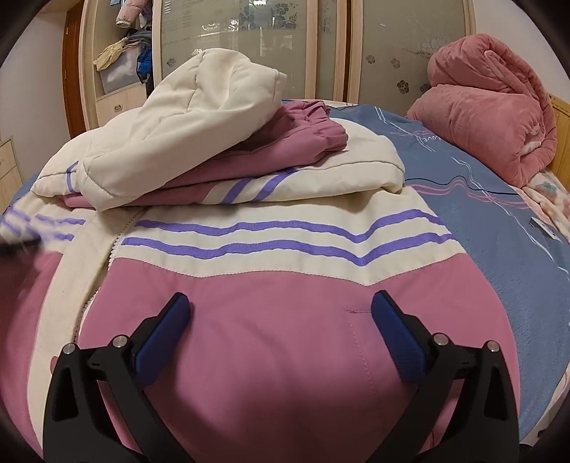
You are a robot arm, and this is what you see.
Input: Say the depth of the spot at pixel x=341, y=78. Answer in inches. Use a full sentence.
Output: The depth of the spot at pixel x=341, y=78 is 34.9 inches.
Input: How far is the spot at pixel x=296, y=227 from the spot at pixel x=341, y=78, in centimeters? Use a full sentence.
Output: Measured in 3D, the distance from the spot at pixel x=296, y=227 to the spot at pixel x=341, y=78 is 110.9 centimeters.
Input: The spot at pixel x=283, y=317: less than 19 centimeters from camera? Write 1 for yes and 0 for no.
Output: 1
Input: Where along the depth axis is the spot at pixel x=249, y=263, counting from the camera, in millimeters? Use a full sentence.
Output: The spot at pixel x=249, y=263 appears at a camera distance of 126 millimeters.
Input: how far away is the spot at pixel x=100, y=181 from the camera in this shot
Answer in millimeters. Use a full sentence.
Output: The distance from the camera to the spot at pixel x=100, y=181 is 120 millimeters.
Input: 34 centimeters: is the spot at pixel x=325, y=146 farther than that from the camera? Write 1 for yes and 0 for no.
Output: 0
